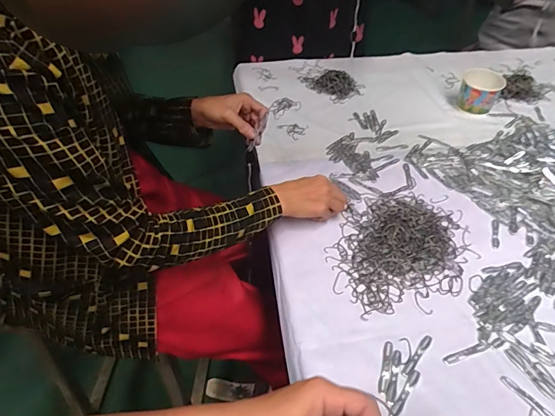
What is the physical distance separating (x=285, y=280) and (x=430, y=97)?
2.192 ft

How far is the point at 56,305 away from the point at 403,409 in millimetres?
505

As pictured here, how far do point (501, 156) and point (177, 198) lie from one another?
0.640 metres

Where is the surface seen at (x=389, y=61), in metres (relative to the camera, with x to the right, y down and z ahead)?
(0.318, -0.414, 1.145)

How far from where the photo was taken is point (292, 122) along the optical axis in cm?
91.8

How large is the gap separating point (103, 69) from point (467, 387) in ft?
2.070

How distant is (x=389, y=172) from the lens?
78.6 centimetres

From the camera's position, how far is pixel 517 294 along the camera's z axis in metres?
0.590

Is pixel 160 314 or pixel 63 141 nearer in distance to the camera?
pixel 63 141

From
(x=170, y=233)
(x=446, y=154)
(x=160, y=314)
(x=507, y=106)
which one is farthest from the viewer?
(x=507, y=106)

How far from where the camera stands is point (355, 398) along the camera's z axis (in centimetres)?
32.4

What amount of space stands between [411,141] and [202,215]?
51.9cm

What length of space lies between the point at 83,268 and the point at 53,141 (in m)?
0.253

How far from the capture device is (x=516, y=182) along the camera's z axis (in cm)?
75.9

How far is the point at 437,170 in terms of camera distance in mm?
792

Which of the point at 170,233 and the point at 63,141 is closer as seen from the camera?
the point at 63,141

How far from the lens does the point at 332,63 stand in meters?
1.125

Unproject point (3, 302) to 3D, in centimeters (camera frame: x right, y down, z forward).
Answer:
(-43.7, 15.1, 64.6)

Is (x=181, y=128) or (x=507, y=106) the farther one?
(x=507, y=106)

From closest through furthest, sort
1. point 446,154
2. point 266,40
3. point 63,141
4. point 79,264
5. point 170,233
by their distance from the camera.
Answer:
point 63,141, point 170,233, point 79,264, point 446,154, point 266,40

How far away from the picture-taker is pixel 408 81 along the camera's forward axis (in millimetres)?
1066

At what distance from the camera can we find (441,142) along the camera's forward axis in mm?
865

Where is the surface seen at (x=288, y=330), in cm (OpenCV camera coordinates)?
(1.6, 16.6, 54.9)
